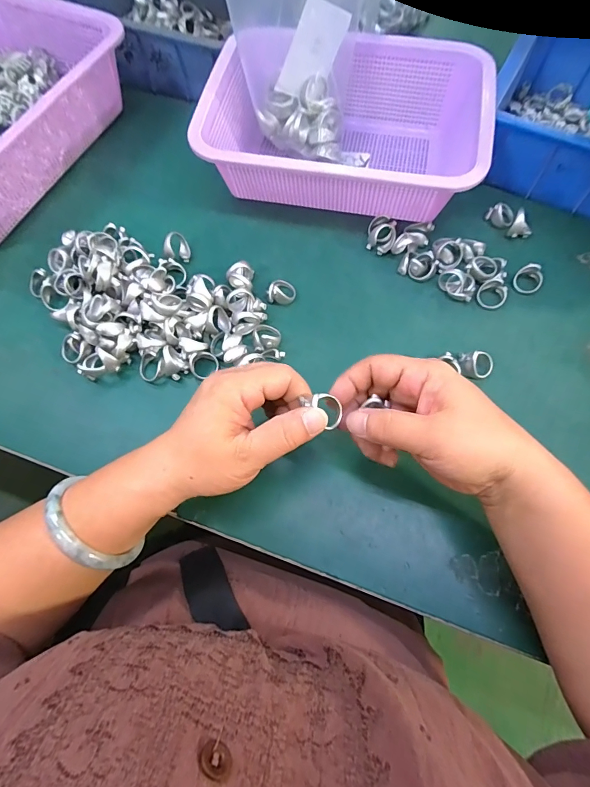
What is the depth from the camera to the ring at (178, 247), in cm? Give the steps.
Edges: (177, 231), (177, 261)
Actual span across the line of sight ≈ 3.0 cm
Span in the image = 261 − 231 = 30 px
Focal length ≈ 390 px
Distance from the camera = focal length × actual span ÷ span in the image = 390 × 3.0 ÷ 30 = 39.0 cm
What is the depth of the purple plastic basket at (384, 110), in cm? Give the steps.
Edges: (196, 106), (494, 139)
Actual span across the line of sight ≈ 30.2 cm
Span in the image = √((494 − 196)² + (139 − 106)²) = 300 px
Distance from the camera = focal length × actual span ÷ span in the image = 390 × 30.2 ÷ 300 = 39.3 cm
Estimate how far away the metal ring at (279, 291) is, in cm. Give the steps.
Edges: (266, 293), (296, 293)
Actual span across the line of sight ≈ 2.8 cm
Span in the image = 296 − 266 = 30 px
Distance from the camera = focal length × actual span ÷ span in the image = 390 × 2.8 ÷ 30 = 36.4 cm
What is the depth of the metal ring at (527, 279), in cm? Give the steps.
Edges: (528, 263), (528, 295)
Actual span across the line of sight ≈ 2.9 cm
Span in the image = 295 − 263 = 32 px
Distance from the camera = focal length × actual span ÷ span in the image = 390 × 2.9 ÷ 32 = 35.3 cm
